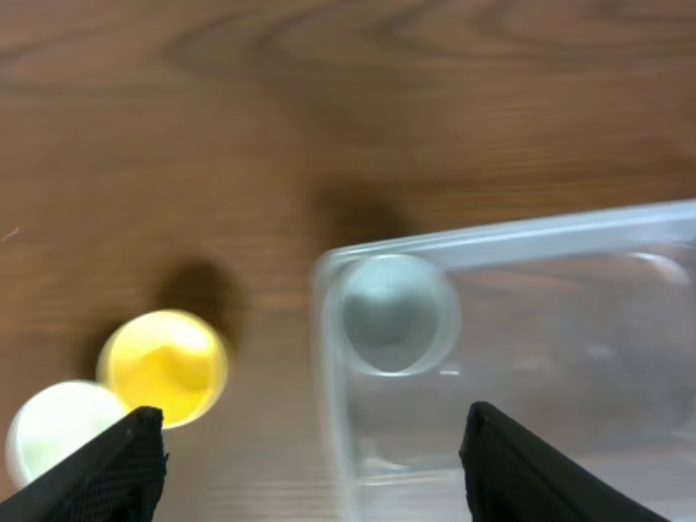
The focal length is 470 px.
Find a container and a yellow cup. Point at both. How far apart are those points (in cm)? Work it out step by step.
Container: pixel (608, 341), depth: about 37.5 cm
Yellow cup: pixel (163, 367), depth: about 37.8 cm
Difference in the image plane: about 35.8 cm
Depth difference = 37.8 - 37.5 = 0.3 cm
Total distance = sqrt(difference in the image plane^2 + depth difference^2) = sqrt(35.8^2 + 0.3^2) = 35.8 cm
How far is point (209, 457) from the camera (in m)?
0.379
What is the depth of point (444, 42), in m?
0.419
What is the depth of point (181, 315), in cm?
36.8
